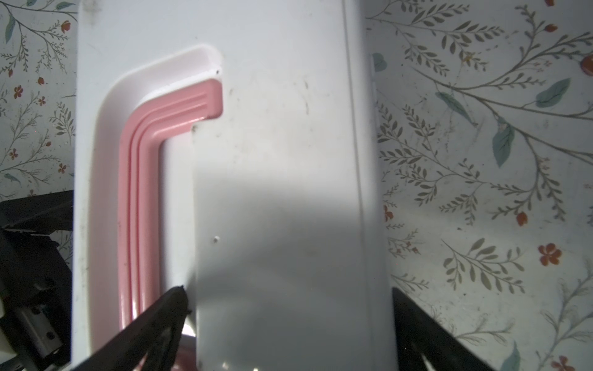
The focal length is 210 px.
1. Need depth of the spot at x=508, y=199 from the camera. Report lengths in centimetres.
17.4cm
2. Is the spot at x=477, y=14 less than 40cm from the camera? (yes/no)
yes
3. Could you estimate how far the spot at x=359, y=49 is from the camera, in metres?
0.077m
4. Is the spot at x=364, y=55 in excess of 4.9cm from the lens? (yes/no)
yes
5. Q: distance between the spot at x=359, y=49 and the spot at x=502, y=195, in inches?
7.6in
